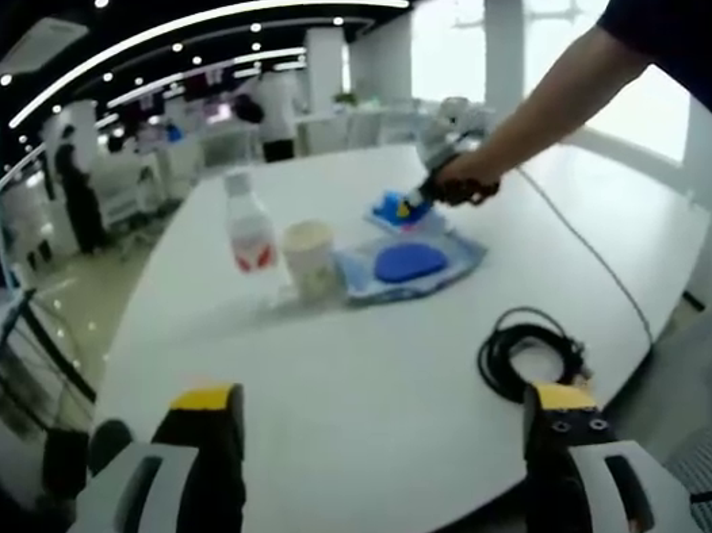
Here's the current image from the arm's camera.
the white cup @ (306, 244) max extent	10 cm
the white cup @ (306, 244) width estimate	6 cm
